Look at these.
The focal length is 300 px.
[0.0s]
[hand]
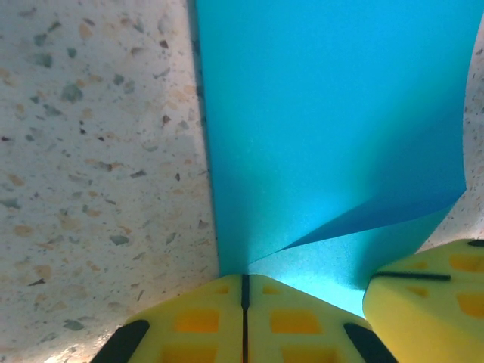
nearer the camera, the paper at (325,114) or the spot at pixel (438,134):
The paper at (325,114).
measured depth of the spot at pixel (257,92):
73 mm.
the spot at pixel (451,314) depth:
75 mm.
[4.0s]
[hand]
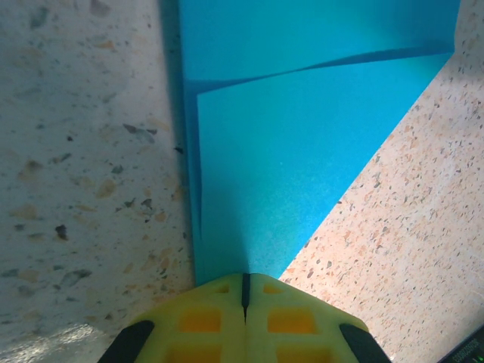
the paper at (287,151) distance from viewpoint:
82 mm.
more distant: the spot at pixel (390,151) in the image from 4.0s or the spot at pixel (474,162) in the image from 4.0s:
The spot at pixel (474,162) in the image from 4.0s.
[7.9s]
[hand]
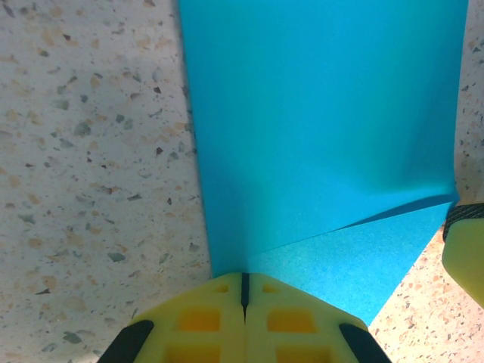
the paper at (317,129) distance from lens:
91 mm.
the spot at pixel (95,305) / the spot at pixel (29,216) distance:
30 mm.
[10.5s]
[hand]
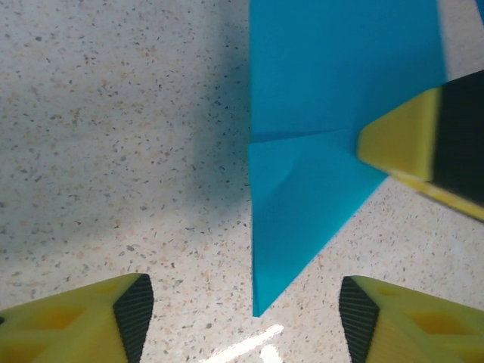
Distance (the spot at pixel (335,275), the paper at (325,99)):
160 mm.
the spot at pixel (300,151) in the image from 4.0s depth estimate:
84 mm.
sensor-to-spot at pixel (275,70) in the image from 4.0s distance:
70 mm.
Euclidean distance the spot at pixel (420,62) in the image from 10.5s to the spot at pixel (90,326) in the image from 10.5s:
192 mm.
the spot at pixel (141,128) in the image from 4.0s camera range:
60 mm.
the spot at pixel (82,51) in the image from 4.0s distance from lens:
50 mm.
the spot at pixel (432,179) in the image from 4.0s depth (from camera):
134 mm.
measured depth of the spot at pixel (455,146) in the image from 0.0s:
114 mm.
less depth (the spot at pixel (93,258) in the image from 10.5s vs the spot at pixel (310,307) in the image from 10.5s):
The spot at pixel (93,258) in the image from 10.5s.
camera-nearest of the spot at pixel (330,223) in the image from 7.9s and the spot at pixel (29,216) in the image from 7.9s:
The spot at pixel (29,216) in the image from 7.9s.
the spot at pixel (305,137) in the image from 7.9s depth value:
90 mm.
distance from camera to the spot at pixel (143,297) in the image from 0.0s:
81 mm.
